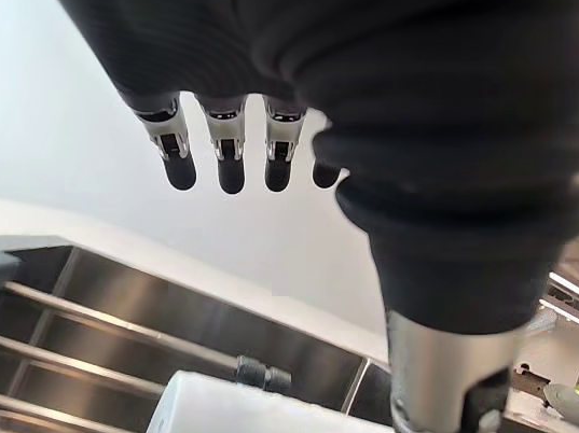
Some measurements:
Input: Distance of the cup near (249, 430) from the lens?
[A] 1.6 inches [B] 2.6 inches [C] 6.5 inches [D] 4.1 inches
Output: [D]
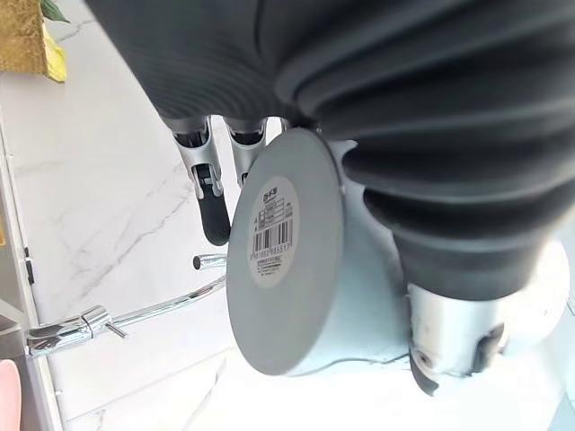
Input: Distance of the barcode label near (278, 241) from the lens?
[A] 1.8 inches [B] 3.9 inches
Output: [B]
